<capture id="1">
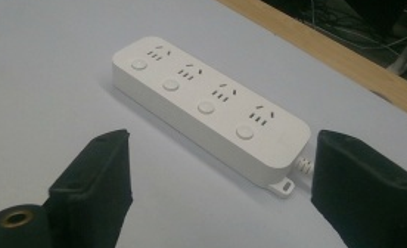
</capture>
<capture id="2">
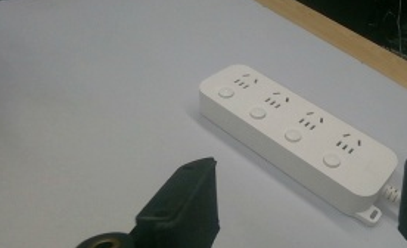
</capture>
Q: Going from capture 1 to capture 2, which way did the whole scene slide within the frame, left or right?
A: Right.
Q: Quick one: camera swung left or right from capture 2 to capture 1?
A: Right.
